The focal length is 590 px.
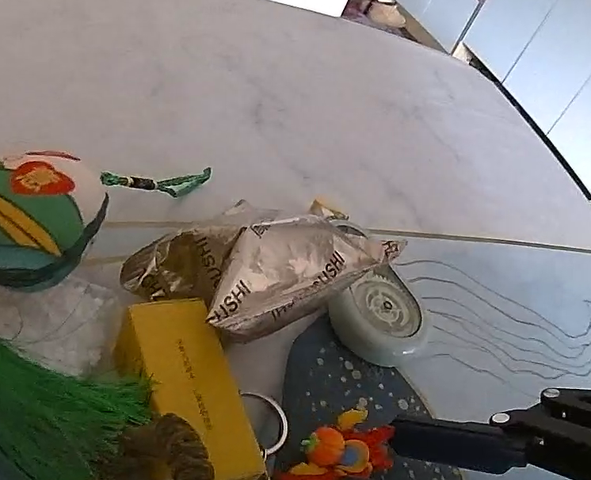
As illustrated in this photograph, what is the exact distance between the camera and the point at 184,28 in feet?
1.397

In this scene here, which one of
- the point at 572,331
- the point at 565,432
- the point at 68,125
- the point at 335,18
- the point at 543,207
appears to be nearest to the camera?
the point at 565,432

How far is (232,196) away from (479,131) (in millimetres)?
286

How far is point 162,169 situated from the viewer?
0.307 meters

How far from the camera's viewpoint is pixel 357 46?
20.63 inches

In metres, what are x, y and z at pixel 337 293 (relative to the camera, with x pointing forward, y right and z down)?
(0.247, 0.017, 0.022)

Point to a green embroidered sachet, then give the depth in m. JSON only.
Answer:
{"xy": [13, 224], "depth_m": 0.170}

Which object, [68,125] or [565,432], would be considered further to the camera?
[68,125]

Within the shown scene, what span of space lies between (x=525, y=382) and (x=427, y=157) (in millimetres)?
185

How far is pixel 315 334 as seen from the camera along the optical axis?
0.889 ft

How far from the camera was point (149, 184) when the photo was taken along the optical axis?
0.245 metres

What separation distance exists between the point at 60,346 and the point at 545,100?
2382mm

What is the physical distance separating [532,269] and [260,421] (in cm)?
25.0

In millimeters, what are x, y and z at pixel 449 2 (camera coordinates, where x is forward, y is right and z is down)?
(2622, 758, -1148)

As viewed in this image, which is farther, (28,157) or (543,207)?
(543,207)

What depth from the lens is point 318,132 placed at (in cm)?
39.1

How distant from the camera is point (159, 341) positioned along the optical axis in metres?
0.197

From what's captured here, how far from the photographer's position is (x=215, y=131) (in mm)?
347
